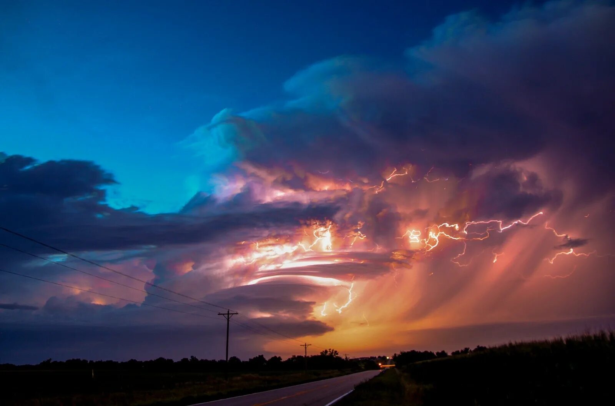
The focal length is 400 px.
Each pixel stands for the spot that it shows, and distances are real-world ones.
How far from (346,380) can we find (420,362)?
17966 millimetres

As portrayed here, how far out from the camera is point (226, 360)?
2101 inches

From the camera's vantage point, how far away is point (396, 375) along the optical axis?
71.4 meters

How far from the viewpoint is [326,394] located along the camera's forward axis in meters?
29.8

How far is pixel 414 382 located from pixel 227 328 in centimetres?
2933

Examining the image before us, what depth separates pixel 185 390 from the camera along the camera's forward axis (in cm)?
3481

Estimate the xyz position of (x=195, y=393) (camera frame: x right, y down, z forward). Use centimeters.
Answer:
(-829, 1413, 2973)

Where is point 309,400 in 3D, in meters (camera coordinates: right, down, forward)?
(0.10, 11.81, 24.03)

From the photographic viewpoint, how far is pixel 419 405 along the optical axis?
62.5 ft

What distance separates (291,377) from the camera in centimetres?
7194

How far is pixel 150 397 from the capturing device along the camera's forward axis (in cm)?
2783

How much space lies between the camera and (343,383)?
166 ft

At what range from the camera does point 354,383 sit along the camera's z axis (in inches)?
2014

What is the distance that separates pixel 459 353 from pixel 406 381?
10.1 metres

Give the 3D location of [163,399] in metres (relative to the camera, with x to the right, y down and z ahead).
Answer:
(-9.10, 12.41, 25.36)
